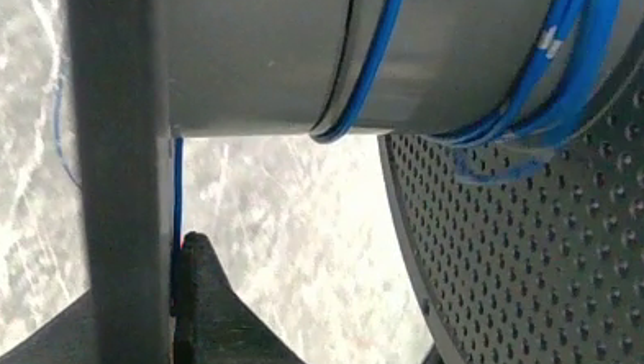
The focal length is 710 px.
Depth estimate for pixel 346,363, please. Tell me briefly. Looks like 59.2 centimetres.
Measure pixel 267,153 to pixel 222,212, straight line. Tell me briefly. Estimated: 6.8 centimetres.
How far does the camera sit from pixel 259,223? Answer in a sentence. It's 55.4 centimetres away.
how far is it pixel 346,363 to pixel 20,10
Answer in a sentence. The distance is about 37.2 centimetres.
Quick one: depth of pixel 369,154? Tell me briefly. Depth: 64.5 centimetres.
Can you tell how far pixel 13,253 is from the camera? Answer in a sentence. Pixel 13,253 sits about 42.5 centimetres away.
